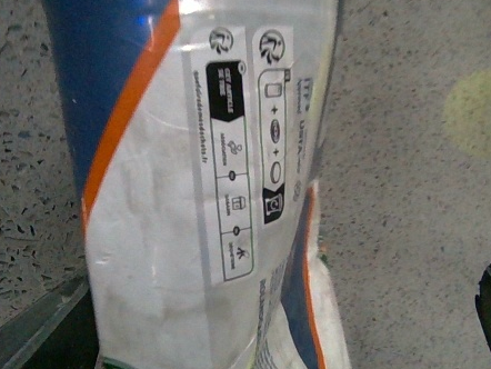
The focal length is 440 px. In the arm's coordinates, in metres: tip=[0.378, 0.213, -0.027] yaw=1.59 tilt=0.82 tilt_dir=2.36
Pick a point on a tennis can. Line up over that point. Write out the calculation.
Tennis can: at (193, 181)
Spot straight below the gripper: (158, 240)
Error right in the image ≈ -0.034 m (as if seen from straight overhead; perspective puts the point's pixel right of the landing spot)
Error up in the image ≈ 0.021 m
Image right, in the arm's axes = (cos(yaw), sin(yaw)) = (cos(1.59), sin(1.59)) = (-0.019, 1.000)
Image up, in the arm's axes = (-sin(yaw), cos(yaw)) = (-1.000, -0.019)
Move = error right * image right + error up * image up = -0.034 * (-0.019, 1.000) + 0.021 * (-1.000, -0.019) = (-0.020, -0.034) m
New position = tip + move = (0.378, 0.213) + (-0.020, -0.034) = (0.358, 0.179) m
Distance to move = sqrt((-0.020)^2 + (-0.034)^2) = 0.039 m
Lined up already (within 0.02 m)? 0.039 >= 0.02, so no
